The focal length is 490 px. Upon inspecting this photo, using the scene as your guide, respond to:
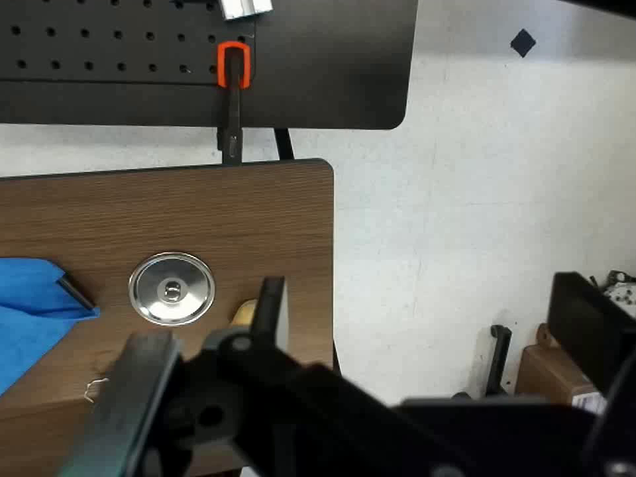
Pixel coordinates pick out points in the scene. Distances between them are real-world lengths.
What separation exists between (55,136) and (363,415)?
48.57 inches

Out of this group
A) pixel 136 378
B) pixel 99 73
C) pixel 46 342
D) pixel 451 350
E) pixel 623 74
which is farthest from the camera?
pixel 451 350

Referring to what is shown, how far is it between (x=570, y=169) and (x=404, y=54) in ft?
3.76

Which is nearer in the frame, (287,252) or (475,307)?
(287,252)

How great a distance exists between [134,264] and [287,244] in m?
0.18

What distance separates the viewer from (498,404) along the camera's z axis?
9.6 cm

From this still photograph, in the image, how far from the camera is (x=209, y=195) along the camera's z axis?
0.55 meters

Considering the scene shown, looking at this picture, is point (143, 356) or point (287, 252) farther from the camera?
point (287, 252)

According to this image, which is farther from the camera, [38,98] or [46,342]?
[46,342]

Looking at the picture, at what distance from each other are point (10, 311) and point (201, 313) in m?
0.20

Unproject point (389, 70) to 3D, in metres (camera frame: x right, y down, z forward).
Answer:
(0.070, -0.164, 0.472)

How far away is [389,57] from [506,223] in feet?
3.60

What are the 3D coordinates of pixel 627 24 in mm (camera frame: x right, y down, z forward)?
(821, -570, 1259)

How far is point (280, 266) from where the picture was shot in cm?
60.0

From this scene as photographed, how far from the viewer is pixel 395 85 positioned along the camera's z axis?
0.48 m

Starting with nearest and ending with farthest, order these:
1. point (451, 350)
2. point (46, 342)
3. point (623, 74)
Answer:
point (46, 342)
point (623, 74)
point (451, 350)

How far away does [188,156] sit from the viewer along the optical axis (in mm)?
1214

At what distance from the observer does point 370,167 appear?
1280 millimetres

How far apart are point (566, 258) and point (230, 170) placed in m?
1.34

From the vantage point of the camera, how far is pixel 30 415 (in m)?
0.61

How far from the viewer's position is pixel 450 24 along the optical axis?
3.855 feet

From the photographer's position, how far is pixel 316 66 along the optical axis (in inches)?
18.08

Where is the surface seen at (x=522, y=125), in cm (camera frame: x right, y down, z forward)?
(56.5, -31.2, 132.0)
